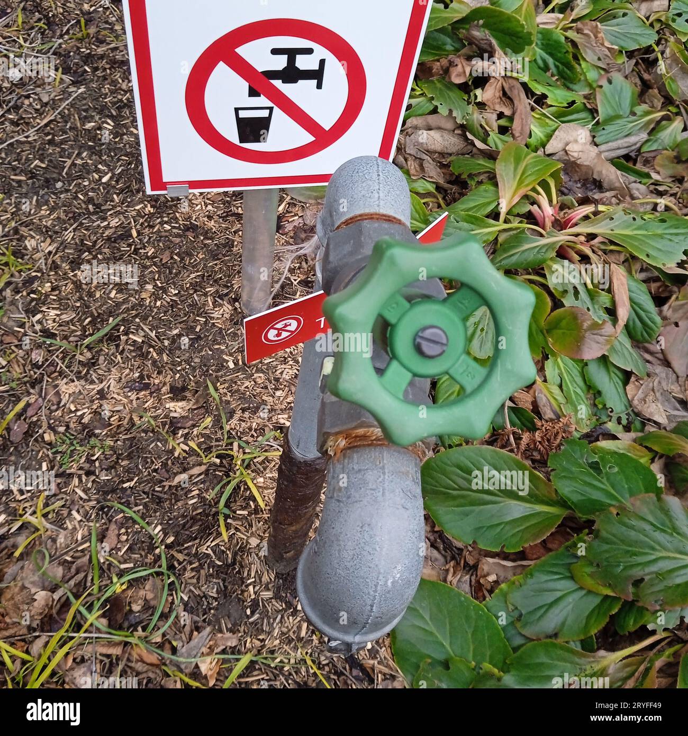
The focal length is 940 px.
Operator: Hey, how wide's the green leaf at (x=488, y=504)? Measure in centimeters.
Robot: 7.0 centimeters
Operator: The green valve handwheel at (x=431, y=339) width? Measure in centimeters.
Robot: 7.5 centimeters
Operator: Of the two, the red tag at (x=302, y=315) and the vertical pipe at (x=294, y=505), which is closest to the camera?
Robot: The red tag
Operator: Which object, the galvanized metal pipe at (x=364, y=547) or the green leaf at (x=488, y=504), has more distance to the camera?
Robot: The green leaf
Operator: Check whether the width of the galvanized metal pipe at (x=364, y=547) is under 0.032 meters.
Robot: No
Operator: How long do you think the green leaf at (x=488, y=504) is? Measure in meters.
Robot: 0.106 meters
